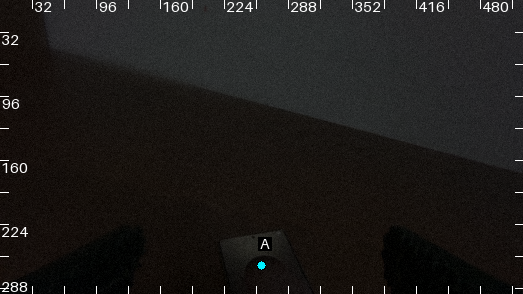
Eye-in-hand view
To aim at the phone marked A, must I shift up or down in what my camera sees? down
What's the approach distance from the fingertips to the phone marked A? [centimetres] 11.2cm
